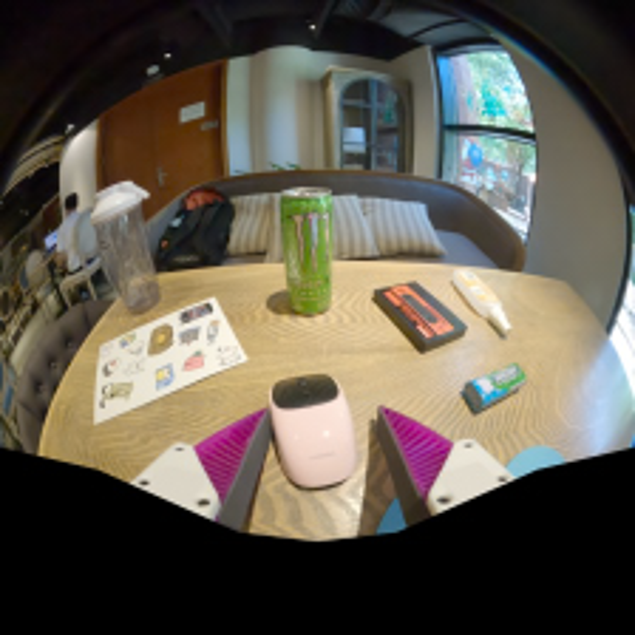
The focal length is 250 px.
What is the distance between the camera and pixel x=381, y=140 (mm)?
Approximately 2015 mm.
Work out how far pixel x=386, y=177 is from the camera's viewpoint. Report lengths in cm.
115.8 cm from the camera.
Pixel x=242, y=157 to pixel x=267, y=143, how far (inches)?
About 12.3 in.
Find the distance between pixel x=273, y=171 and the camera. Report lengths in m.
That's 1.206 m.
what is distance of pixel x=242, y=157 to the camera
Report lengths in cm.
215.8 cm.
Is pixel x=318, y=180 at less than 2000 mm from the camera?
yep
